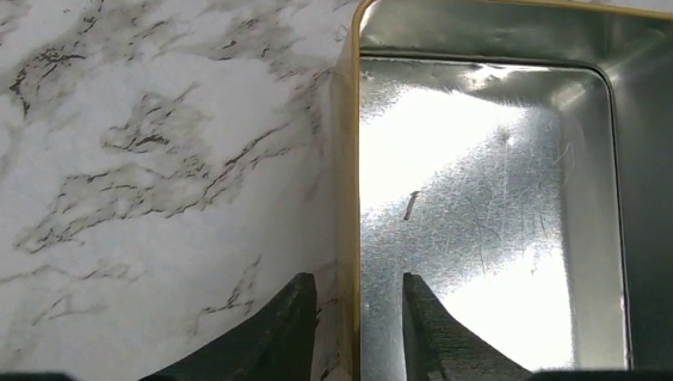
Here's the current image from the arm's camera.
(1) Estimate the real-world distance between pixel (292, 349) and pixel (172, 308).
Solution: 8.3 cm
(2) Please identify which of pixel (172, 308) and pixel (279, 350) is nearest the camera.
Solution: pixel (279, 350)
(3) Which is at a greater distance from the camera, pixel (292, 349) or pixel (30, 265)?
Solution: pixel (30, 265)
